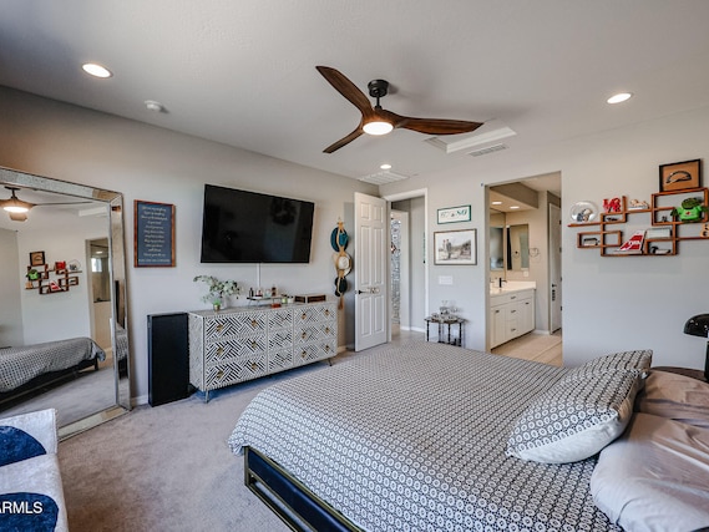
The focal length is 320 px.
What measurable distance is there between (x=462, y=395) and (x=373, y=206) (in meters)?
3.56

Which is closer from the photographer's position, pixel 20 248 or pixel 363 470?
pixel 363 470

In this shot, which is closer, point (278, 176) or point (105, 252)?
point (105, 252)

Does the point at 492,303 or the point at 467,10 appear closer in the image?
the point at 467,10

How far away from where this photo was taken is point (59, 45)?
1.90 meters

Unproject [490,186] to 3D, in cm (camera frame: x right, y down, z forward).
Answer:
(173, -101, 415)

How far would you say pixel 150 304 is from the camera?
307 cm

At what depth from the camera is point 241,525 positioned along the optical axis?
161 centimetres

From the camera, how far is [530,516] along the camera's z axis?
0.92 m

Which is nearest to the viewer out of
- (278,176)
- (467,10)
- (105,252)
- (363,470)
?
(363,470)

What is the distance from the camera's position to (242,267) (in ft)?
12.3

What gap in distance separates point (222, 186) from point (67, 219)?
137cm

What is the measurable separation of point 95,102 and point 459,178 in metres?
3.87

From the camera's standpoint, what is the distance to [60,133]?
102 inches

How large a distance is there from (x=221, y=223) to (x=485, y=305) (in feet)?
10.8

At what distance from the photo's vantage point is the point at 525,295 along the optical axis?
17.7 feet

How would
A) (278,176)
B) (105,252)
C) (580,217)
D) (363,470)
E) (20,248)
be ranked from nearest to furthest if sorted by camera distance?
(363,470) → (20,248) → (105,252) → (580,217) → (278,176)

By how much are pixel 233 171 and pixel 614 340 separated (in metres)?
4.29

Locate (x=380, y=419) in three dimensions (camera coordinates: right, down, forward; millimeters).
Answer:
(118, 691, 1463)

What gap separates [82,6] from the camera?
5.28 ft

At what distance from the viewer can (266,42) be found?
1.90 metres

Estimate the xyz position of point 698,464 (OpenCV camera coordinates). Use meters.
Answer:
(0.94, 0.54, 0.90)

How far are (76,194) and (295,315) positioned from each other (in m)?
2.22
